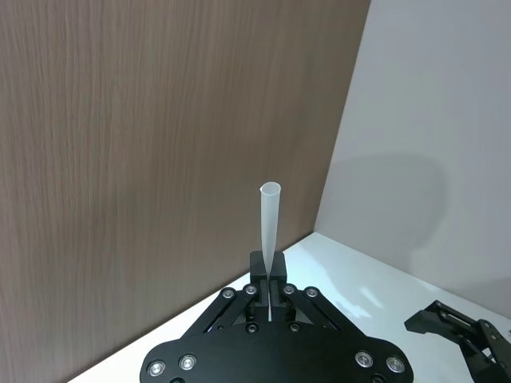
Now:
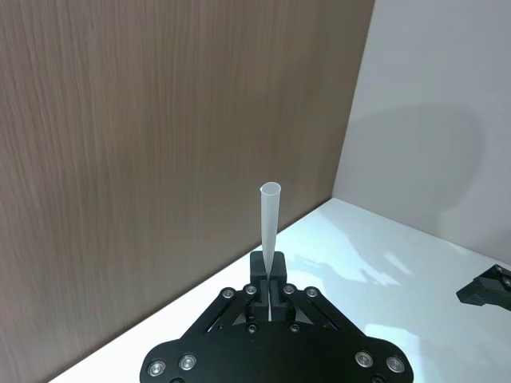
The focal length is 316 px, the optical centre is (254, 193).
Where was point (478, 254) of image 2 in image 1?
[445, 292]
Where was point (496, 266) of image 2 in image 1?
[436, 302]
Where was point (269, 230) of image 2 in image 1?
moved
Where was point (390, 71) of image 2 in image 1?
[368, 121]
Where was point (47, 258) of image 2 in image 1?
[56, 279]
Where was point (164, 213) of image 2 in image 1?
[160, 242]
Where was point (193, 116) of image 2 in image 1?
[193, 158]
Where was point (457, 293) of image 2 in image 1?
[405, 323]
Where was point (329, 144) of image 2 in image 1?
[312, 183]
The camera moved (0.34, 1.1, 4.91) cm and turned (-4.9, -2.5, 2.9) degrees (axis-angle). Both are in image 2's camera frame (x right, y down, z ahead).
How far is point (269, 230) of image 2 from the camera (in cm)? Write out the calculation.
Match in image 1: it moved, so can't triangulate
Depth ≈ 15.1 cm
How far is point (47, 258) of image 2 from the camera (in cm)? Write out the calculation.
Match in image 1: (56, 279)
Lens distortion: small
Corrected for the turn = (56, 279) rotated by (4.9, 2.5, -2.9) degrees = (82, 258)
Parallax in x = 82 - 47 = 35 px
Pixels from centre = 82 - 254 = -172 px
Depth = (focal length · move right - pixels from centre · move ahead) / parallax = (316 · 0.34 - (-172) · 4.91) / 35 = (107.44 - (-844.52)) / 35 = 951.96 / 35 = 27.2 cm
